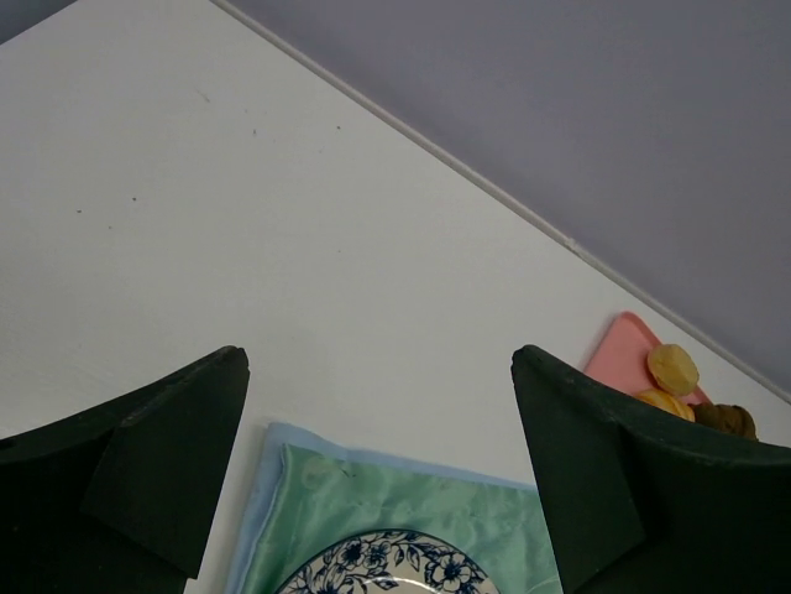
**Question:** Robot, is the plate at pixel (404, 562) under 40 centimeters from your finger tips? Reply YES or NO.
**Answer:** YES

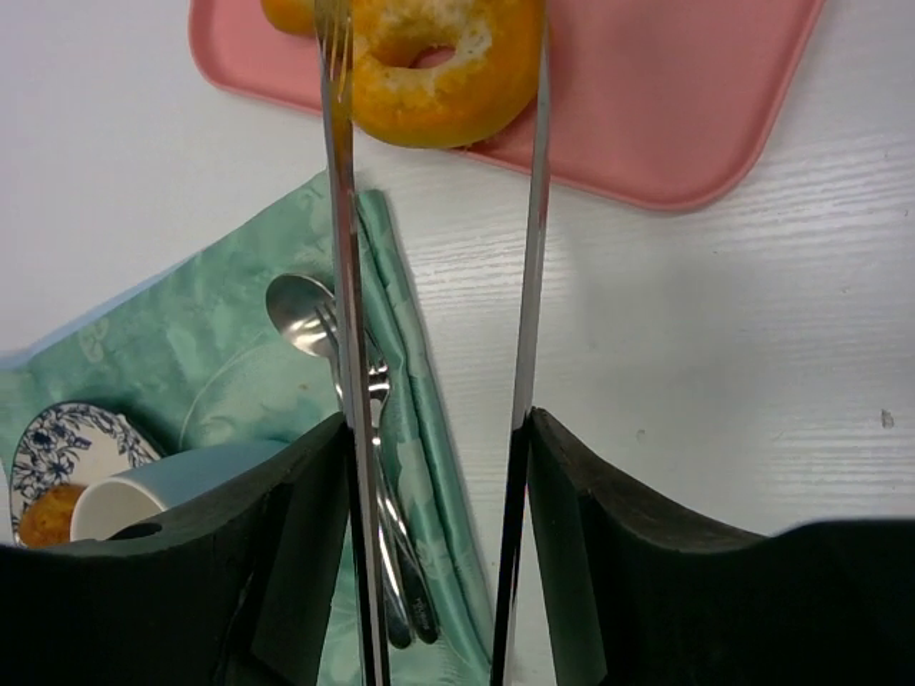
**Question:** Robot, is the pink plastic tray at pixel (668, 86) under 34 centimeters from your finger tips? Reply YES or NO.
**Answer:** YES

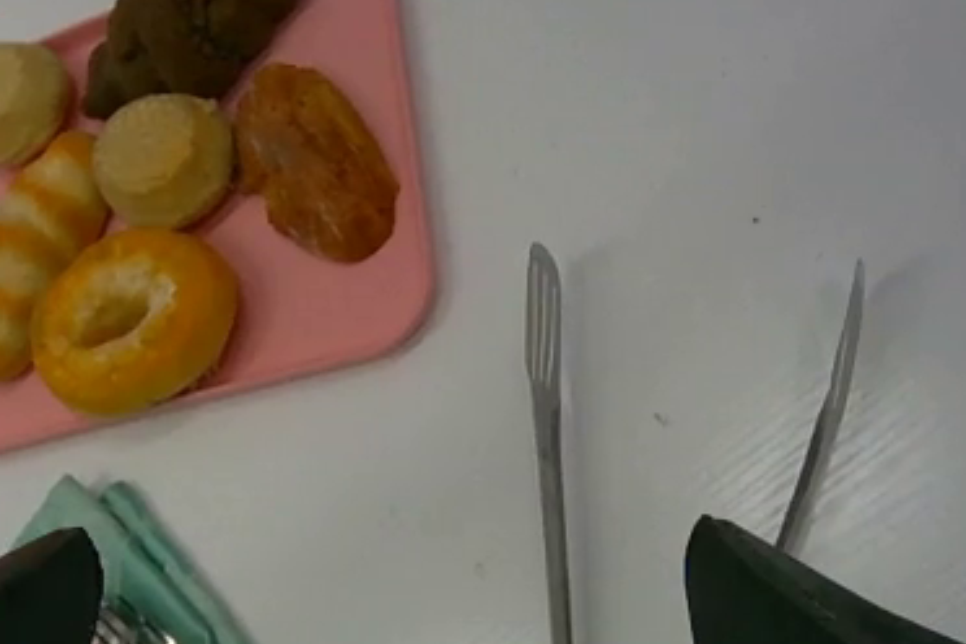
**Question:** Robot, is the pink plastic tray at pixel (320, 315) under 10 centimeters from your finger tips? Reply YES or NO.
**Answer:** NO

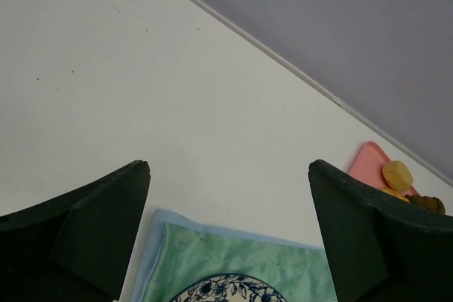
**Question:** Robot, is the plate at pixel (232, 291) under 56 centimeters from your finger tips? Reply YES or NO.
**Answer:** YES

